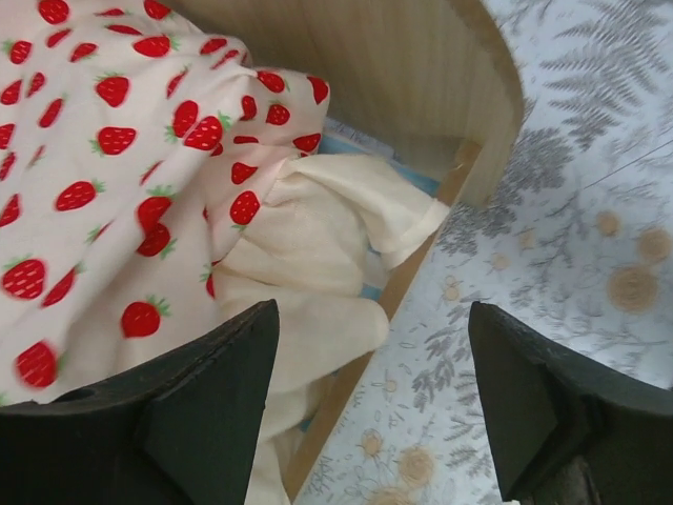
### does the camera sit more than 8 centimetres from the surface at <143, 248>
Yes

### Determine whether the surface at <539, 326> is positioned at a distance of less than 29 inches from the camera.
Yes

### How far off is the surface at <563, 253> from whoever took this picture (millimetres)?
~352 millimetres

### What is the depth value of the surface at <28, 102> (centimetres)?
~25.0 centimetres

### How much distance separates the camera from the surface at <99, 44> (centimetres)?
~24.8 centimetres

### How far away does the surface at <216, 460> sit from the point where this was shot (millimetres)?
~101 millimetres

